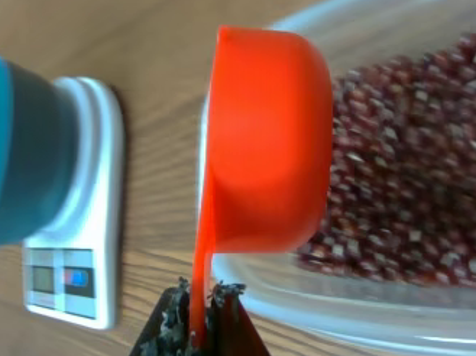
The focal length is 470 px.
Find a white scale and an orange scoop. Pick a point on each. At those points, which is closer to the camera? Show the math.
White scale: pixel (73, 251), depth ≈ 40.3 cm
Orange scoop: pixel (268, 129), depth ≈ 11.0 cm
Comparison: 11.0 < 40.3
Answer: orange scoop
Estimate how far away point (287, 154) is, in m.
0.110
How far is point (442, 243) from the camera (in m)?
0.180
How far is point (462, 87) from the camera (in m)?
0.176
